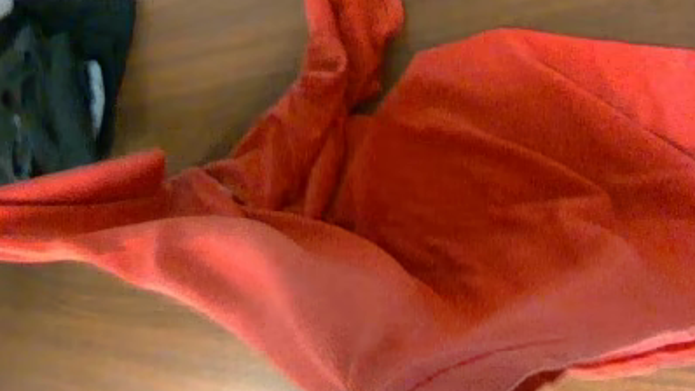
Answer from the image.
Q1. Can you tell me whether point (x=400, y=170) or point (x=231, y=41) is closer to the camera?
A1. point (x=400, y=170)

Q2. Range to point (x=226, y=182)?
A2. 49.3 centimetres

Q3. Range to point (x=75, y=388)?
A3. 75.8 centimetres

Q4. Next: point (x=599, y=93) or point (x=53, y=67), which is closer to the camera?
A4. point (x=599, y=93)

